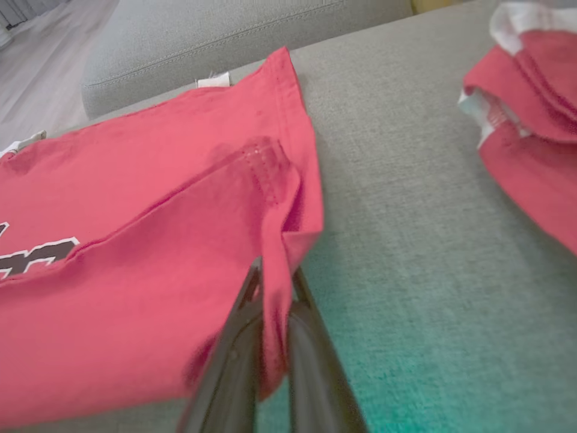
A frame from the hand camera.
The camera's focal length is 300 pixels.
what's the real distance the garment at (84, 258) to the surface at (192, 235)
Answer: 5.6 centimetres
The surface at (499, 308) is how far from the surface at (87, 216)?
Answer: 21.7 centimetres
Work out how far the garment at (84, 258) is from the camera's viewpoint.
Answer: 13.2 centimetres
